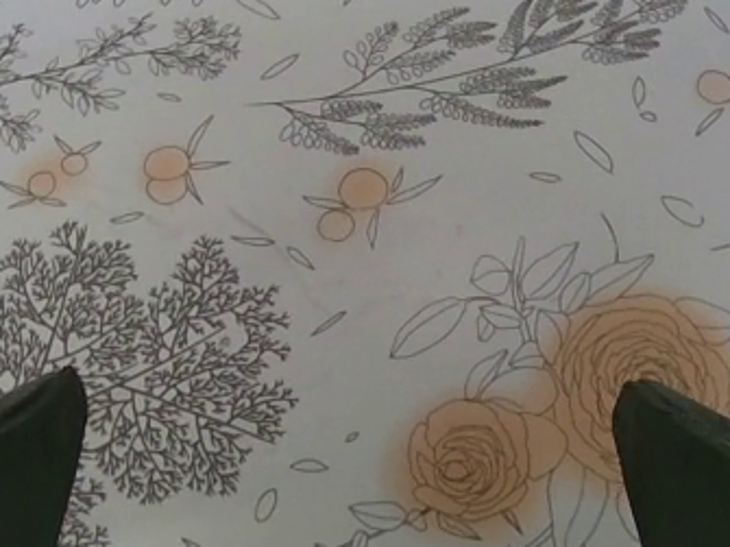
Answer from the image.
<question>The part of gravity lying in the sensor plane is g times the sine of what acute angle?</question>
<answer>16°.</answer>
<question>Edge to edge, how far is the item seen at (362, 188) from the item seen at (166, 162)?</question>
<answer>4 centimeters.</answer>
